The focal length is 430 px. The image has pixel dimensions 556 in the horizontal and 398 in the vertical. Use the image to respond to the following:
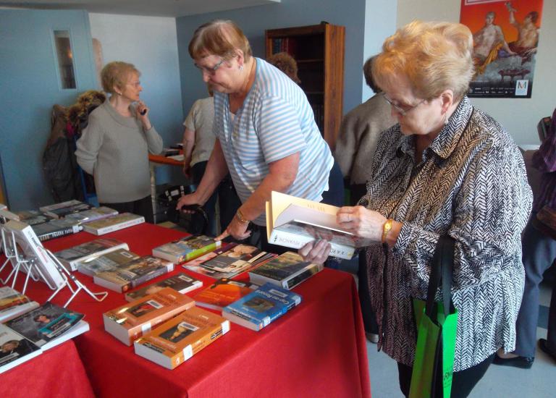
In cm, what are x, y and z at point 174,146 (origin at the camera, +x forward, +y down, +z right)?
(509, -62, -123)

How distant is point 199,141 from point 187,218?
85 centimetres

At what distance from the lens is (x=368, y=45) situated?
4074 mm

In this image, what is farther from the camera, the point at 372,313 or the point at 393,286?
the point at 372,313

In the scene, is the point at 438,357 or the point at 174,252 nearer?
the point at 438,357

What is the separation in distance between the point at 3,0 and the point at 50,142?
3.98ft

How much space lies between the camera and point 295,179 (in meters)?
1.60

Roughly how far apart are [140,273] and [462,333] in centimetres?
96

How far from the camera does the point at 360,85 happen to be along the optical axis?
4117 mm

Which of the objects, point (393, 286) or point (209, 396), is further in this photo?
point (393, 286)

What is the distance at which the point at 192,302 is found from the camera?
1174 millimetres

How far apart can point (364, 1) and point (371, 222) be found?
3472mm

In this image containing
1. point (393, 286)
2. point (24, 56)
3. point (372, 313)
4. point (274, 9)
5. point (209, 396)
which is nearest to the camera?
point (209, 396)

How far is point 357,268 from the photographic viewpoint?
128 inches

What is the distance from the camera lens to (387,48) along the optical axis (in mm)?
1019

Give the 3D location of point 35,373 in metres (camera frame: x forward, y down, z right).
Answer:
(0.99, 0.40, -0.56)

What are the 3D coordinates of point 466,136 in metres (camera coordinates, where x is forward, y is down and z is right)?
(1.01, -0.15, 0.44)

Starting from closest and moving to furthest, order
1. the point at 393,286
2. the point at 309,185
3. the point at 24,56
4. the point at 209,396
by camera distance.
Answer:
the point at 209,396
the point at 393,286
the point at 309,185
the point at 24,56

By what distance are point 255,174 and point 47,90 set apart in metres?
2.99

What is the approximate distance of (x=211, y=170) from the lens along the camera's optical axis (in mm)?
1981

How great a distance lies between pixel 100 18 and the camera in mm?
4586

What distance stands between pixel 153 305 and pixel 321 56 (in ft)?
12.3

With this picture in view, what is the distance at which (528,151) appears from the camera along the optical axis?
9.46ft
